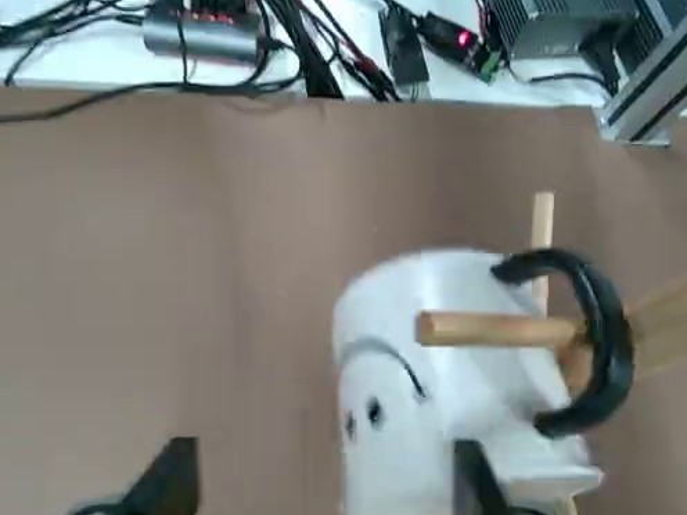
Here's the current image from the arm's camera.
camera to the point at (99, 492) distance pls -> 0.328 metres
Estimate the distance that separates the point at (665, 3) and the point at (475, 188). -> 0.275 metres
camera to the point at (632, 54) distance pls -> 0.538 metres
